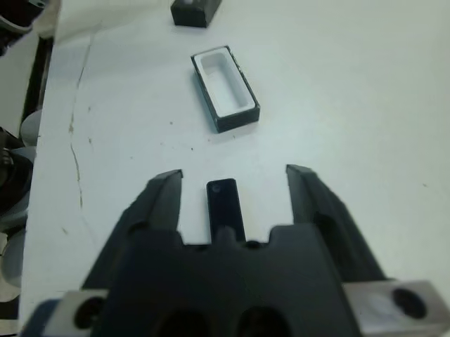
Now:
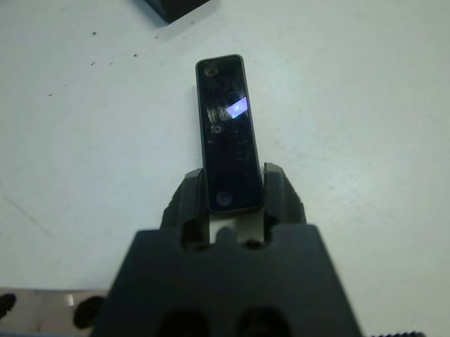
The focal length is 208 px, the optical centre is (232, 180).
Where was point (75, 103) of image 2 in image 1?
[147, 174]
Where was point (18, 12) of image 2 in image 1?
[124, 88]
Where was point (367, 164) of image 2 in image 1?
hidden
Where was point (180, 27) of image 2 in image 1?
[224, 141]
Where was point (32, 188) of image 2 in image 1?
[105, 220]
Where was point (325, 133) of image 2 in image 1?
hidden
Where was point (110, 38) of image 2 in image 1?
[180, 136]
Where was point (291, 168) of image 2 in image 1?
hidden
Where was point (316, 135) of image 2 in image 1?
hidden
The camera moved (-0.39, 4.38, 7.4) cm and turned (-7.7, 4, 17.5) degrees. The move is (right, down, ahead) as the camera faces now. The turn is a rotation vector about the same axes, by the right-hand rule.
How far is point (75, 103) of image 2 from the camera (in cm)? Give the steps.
In image 1: (147, 174)
Lens distortion: small
Without the rotation = (147, 174) rotated by (7.7, -4, -17.5) degrees = (127, 175)
Disparity in y = 175 - 103 = 72 px
Pixels from centre = 175 - 180 = -5 px
Depth = (focal length * move down - pixels from centre * move ahead) / disparity = (208 * 4.38 - (-5) * 7.4) / 72 = (911.04 - (-37)) / 72 = 948.04 / 72 = 13.2 cm
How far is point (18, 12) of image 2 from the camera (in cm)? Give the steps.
In image 1: (124, 88)
Lens distortion: too large to triangulate
Depth by eye ~ 16.3 cm
